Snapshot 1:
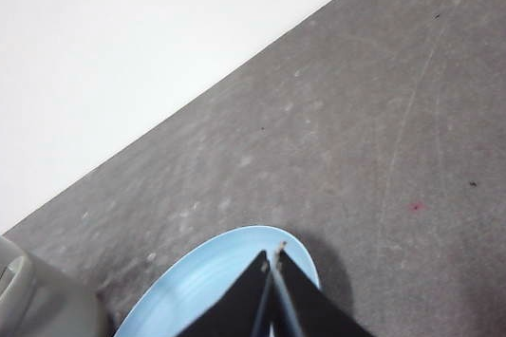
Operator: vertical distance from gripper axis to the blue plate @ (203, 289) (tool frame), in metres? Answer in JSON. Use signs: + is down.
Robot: {"down_m": 0.139}
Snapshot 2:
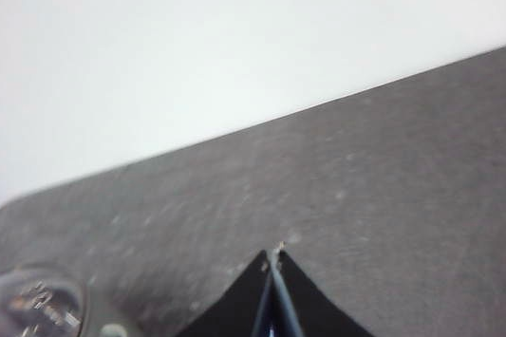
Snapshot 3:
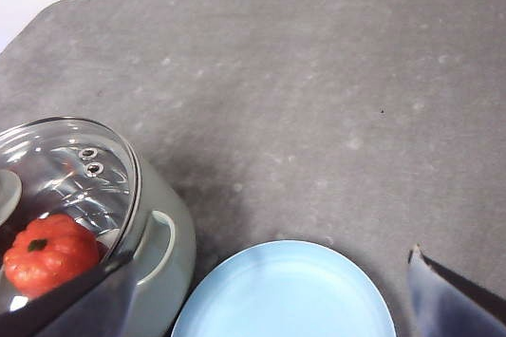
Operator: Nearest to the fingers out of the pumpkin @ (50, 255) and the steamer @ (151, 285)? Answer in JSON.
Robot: {"result": "steamer"}
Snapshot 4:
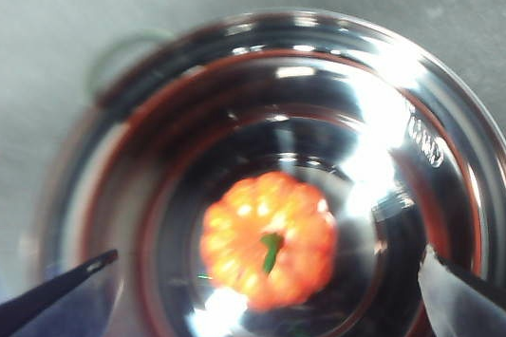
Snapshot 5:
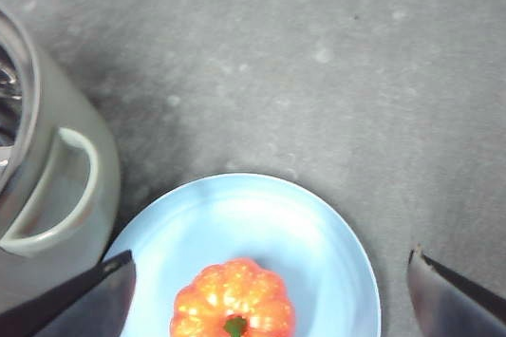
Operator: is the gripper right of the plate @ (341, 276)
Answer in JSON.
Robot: {"result": false}
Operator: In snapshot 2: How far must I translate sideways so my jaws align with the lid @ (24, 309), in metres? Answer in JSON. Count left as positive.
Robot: {"left_m": 0.255}
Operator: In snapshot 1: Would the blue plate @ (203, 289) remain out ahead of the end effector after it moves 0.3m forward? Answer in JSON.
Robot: {"result": false}
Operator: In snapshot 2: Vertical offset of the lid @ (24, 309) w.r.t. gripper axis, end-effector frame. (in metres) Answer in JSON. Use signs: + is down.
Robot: {"down_m": 0.212}
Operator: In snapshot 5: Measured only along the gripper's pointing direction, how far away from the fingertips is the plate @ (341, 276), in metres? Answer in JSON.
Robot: {"result_m": 0.148}
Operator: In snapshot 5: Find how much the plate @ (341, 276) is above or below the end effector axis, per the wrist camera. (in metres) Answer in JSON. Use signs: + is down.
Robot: {"down_m": 0.106}
